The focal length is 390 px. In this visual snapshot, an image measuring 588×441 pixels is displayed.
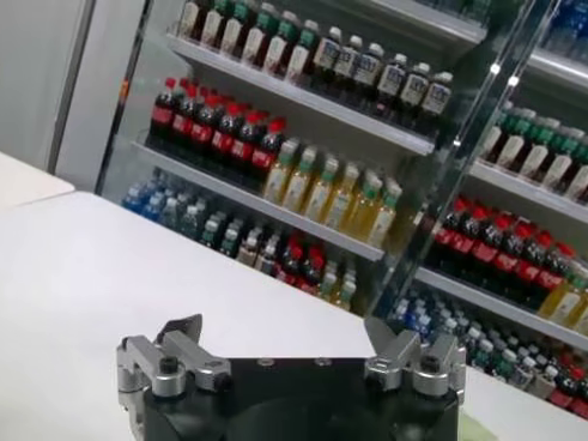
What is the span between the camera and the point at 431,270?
4.157ft

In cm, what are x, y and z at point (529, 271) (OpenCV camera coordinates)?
(73.5, 15.9, 127.6)

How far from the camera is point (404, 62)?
1.234m

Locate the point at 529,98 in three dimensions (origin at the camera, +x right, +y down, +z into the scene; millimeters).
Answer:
(801, -413, 1393)

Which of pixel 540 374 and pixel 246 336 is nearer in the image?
pixel 246 336

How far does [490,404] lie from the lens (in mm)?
502

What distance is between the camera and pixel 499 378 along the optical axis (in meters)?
1.321

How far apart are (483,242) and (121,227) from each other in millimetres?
1125

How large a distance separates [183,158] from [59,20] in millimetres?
1195

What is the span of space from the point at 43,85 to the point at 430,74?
1813 mm

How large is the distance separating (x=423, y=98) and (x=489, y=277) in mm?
607

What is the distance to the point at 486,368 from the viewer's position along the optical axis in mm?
1343

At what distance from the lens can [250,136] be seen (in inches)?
49.44

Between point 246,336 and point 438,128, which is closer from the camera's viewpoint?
point 246,336

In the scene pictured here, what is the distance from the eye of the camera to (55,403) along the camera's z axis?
262 mm

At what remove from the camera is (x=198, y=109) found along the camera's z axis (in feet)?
4.113

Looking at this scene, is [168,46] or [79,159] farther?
[79,159]

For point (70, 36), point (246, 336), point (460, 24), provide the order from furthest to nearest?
point (70, 36)
point (460, 24)
point (246, 336)

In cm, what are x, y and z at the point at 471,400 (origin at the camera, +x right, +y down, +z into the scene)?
(21.7, 22.1, 49.4)

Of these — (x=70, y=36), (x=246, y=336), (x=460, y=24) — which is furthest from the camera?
(x=70, y=36)

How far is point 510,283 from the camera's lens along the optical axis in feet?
4.288

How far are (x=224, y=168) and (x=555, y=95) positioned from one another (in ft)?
3.677

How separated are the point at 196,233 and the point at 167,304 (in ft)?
3.035
